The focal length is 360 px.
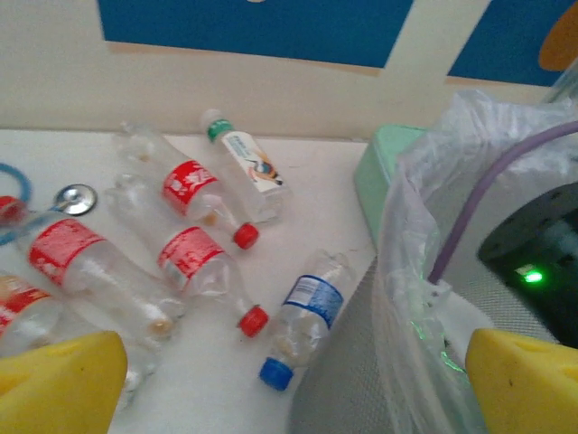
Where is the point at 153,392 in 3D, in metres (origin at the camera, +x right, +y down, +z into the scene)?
(-0.129, 0.166, 0.333)

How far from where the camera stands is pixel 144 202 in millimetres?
420

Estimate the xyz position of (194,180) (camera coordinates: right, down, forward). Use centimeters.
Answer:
(-11.5, -4.4, 43.1)

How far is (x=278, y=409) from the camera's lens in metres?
0.35

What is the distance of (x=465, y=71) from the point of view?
0.62 metres

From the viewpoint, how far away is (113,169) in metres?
0.49

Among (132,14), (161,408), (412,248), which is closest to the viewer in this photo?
(412,248)

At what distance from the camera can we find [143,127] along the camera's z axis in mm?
499

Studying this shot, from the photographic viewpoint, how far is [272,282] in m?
0.43

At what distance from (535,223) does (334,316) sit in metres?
0.25

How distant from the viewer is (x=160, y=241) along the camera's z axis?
397mm

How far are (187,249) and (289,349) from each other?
14.6 centimetres

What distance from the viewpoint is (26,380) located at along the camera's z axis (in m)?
0.07

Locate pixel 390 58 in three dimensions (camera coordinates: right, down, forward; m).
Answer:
(0.163, -0.255, 0.569)

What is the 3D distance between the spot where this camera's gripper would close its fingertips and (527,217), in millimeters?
150

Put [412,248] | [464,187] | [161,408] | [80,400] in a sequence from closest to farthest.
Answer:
[80,400]
[412,248]
[464,187]
[161,408]

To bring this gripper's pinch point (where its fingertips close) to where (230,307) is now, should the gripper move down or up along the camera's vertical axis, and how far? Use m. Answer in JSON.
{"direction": "down", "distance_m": 0.059}

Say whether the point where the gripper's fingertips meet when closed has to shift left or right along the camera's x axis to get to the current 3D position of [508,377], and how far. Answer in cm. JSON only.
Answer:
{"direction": "right", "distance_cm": 4.6}

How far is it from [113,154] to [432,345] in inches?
20.18

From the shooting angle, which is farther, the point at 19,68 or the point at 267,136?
the point at 267,136

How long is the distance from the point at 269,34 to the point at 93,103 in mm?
276

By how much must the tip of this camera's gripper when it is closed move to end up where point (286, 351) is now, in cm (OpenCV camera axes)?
(-0.4, 10.0, 26.1)

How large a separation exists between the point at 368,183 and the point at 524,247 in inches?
14.86

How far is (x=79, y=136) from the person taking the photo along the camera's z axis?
51.5cm

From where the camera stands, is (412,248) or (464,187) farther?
(464,187)

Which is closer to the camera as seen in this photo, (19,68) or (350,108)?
(19,68)

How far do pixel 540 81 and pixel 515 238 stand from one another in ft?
2.25
